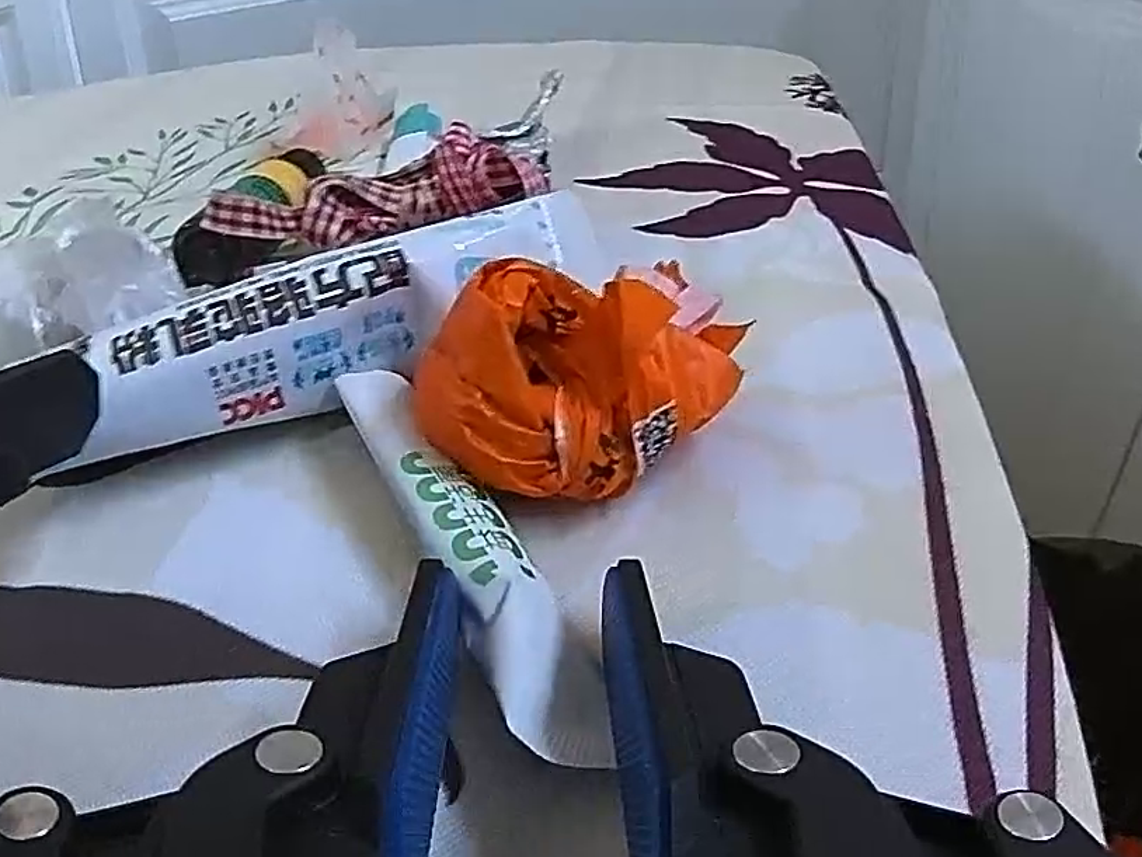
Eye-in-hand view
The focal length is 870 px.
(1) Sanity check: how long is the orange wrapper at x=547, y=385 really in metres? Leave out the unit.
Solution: 0.055
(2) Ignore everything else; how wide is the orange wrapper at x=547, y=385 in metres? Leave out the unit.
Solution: 0.035
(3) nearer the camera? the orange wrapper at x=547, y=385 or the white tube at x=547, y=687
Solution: white tube
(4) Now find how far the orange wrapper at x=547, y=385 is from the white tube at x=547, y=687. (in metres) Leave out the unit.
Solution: 0.048
